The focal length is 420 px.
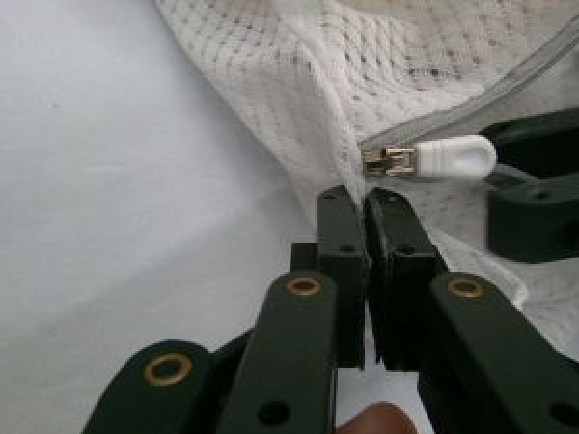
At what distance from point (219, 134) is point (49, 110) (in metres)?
0.046

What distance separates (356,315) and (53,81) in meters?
0.108

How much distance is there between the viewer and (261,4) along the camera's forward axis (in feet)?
0.453

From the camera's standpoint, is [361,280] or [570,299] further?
[570,299]

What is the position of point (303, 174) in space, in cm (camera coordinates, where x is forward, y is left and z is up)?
(11.6, -0.4, 1.2)

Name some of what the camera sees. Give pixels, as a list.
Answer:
- mesh laundry bag [313,101]

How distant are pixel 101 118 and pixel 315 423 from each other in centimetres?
10.7

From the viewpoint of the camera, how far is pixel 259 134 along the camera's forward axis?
5.07 inches

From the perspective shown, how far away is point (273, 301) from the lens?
2.69 inches

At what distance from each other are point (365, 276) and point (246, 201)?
54 millimetres

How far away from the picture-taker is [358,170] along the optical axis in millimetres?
102

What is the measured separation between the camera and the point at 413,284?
3.01 inches

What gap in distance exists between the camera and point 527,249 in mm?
97

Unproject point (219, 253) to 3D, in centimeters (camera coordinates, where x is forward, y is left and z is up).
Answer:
(11.3, 1.8, -1.0)

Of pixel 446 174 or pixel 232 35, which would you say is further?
pixel 232 35

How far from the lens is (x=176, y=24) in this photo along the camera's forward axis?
14.5 centimetres

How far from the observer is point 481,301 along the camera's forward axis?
0.065 metres
